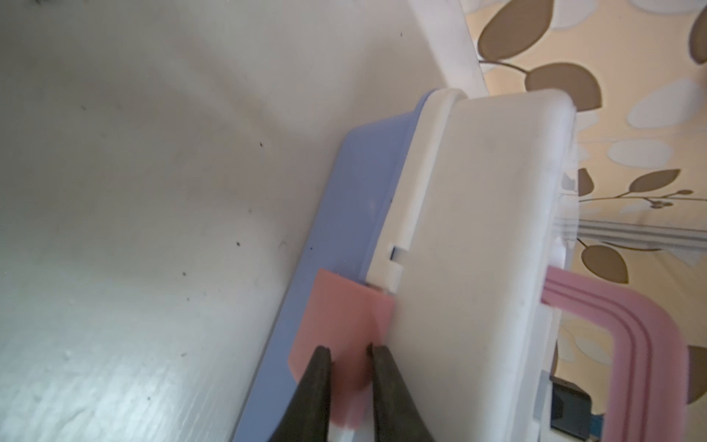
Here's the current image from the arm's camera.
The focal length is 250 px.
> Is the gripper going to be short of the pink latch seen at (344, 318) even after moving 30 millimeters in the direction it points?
no
